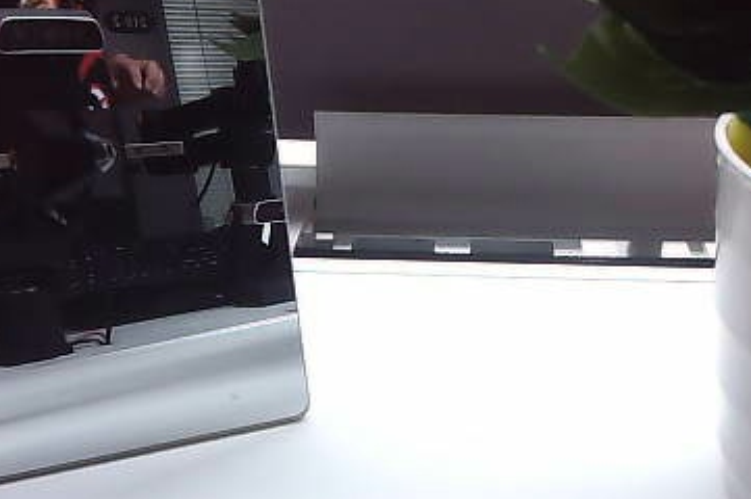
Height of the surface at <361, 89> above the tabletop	2.7 inches
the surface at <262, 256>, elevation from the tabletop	2.9 inches
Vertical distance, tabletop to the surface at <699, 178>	0.8 inches
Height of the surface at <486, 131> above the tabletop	1.9 inches
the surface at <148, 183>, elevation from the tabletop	4.2 inches
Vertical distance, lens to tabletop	9.1 inches
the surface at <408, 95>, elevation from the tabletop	2.6 inches
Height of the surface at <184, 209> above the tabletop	3.8 inches
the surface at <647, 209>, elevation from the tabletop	0.0 inches
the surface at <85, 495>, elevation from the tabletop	0.0 inches
